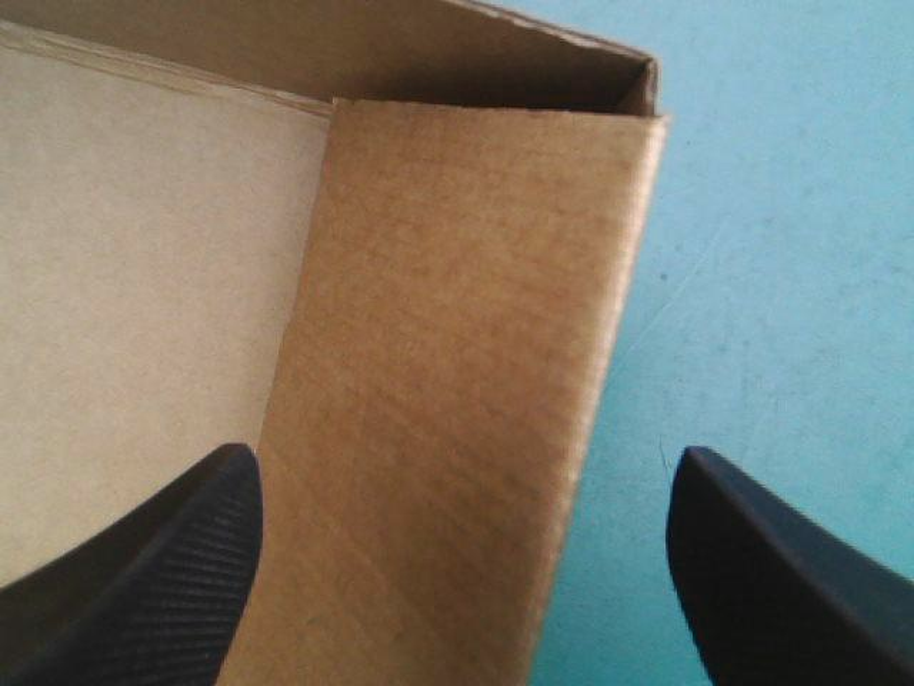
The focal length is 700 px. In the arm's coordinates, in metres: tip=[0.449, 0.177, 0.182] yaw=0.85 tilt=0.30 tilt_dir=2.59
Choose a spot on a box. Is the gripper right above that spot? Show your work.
Box: at (329, 235)
Where the gripper would land: (463, 495)
Offset right in the image ≈ -0.040 m
Offset up in the image ≈ 0.046 m
Image right, in the arm's axes = (cos(yaw), sin(yaw)) = (cos(0.85), sin(0.85)) = (0.660, 0.751)
Image up, in the arm's axes = (-sin(yaw), cos(yaw)) = (-0.751, 0.660)
Move = offset right * image right + offset up * image up = -0.040 * (0.660, 0.751) + 0.046 * (-0.751, 0.660) = (-0.061, 0.000) m
Goal = tip + move = (0.449, 0.177) + (-0.061, 0.000) = (0.388, 0.177) m
Distance to move = sqrt((-0.061)^2 + 0.000^2) = 0.061 m
Lined up (within 0.02 m)? 0.061 >= 0.02, so no
